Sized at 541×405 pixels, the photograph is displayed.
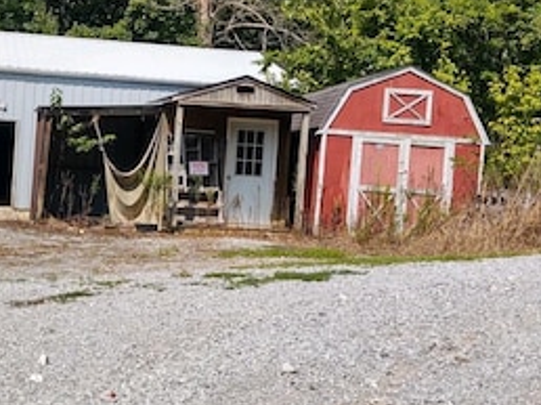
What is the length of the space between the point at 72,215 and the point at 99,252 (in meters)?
5.10

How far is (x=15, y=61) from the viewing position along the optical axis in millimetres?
20362

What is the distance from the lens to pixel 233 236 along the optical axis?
55.6 feet

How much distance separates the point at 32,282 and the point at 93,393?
4.81 metres

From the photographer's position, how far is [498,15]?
77.7 feet

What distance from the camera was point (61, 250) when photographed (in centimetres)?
1373

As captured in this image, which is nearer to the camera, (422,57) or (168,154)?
(168,154)

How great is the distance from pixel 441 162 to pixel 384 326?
11.1 m

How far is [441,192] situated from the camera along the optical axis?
1824 cm

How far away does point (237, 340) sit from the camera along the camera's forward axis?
7411 mm

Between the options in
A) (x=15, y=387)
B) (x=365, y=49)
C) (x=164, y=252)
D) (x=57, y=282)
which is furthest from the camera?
(x=365, y=49)

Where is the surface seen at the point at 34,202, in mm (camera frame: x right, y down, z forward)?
(-4499, 3, 17648)

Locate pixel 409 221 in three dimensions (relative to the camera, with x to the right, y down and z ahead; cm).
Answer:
(216, 29, 1549)

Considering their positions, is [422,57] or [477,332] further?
[422,57]

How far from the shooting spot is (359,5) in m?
23.4

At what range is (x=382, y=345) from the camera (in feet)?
23.6

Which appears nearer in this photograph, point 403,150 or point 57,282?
point 57,282

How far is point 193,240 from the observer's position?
15823 mm

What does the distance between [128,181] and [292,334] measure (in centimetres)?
1037

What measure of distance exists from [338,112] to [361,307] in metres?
9.57

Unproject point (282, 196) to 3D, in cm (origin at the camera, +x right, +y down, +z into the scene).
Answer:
(20, -13, 1898)

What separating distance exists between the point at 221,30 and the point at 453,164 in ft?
54.3

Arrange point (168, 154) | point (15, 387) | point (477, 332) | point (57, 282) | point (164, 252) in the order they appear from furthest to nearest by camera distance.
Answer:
point (168, 154) > point (164, 252) > point (57, 282) > point (477, 332) > point (15, 387)
